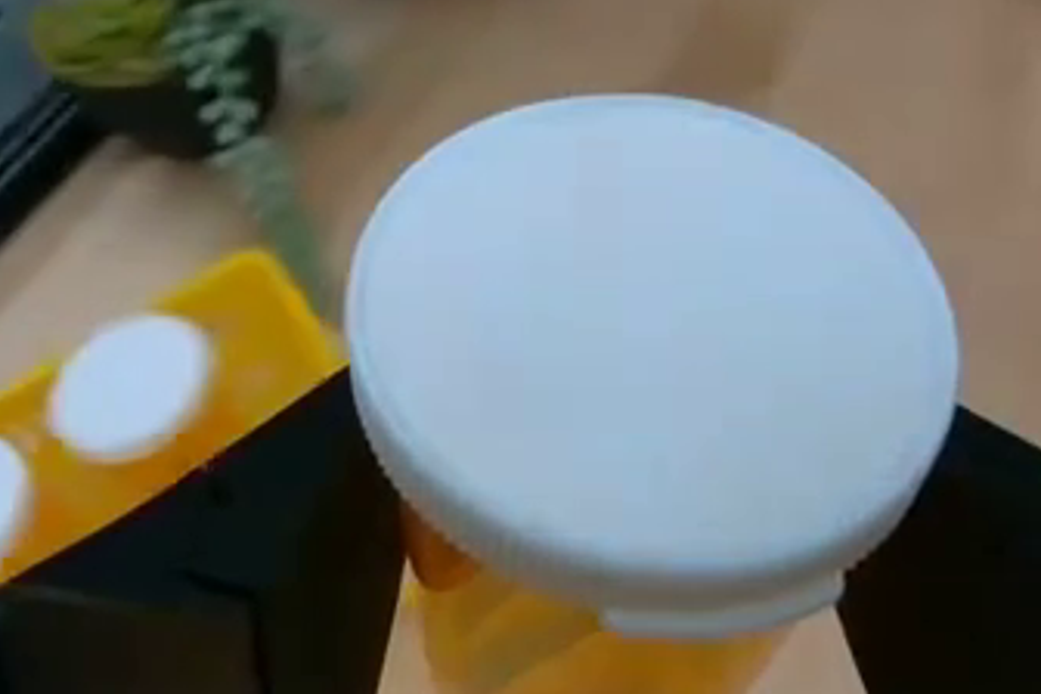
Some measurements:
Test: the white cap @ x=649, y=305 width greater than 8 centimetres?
Nope
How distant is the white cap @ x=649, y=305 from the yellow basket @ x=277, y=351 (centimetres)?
Around 25 centimetres
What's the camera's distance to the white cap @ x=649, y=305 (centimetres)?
Around 7 centimetres
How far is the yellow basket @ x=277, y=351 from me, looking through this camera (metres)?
Around 0.31 metres
